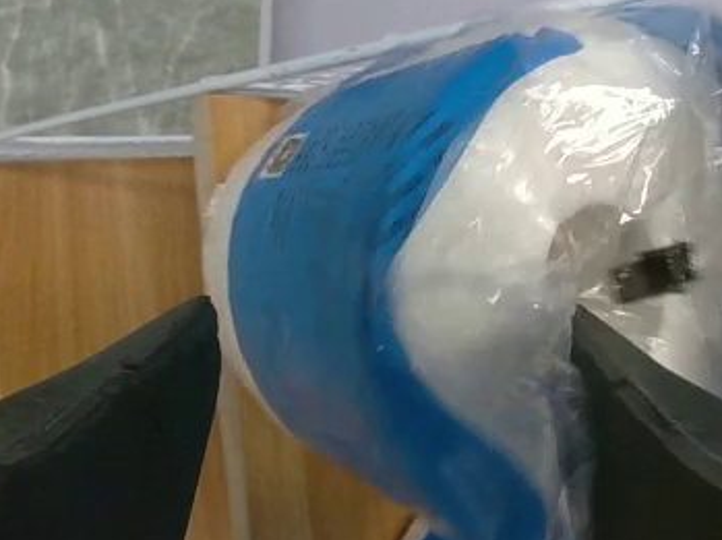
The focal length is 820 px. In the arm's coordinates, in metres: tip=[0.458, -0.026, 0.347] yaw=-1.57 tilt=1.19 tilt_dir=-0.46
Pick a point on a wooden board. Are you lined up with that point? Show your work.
Wooden board: pixel (65, 253)
Going straight down, the gripper lands at: (379, 317)
Gap right in the picture ~ 0.084 m, ignoring height (the point only appears left of the landing spot because of the viewpoint)
Gap up in the picture ~ 0.029 m
Picture right, in the arm's axes = (cos(yaw), sin(yaw)) = (cos(-1.57), sin(-1.57)) = (0.001, -1.000)
Picture up, in the arm's axes = (-sin(yaw), cos(yaw)) = (1.000, 0.001)
Move = gap right * picture right + gap up * picture up = 0.084 * (0.001, -1.000) + 0.029 * (1.000, 0.001) = (0.029, -0.084) m
Target = tip + move = (0.458, -0.026) + (0.029, -0.084) = (0.487, -0.110) m
Length of the move = sqrt(0.029**2 + (-0.084)**2) = 0.089 m
Lined up (within 0.02 m)? 0.089 >= 0.02, so no
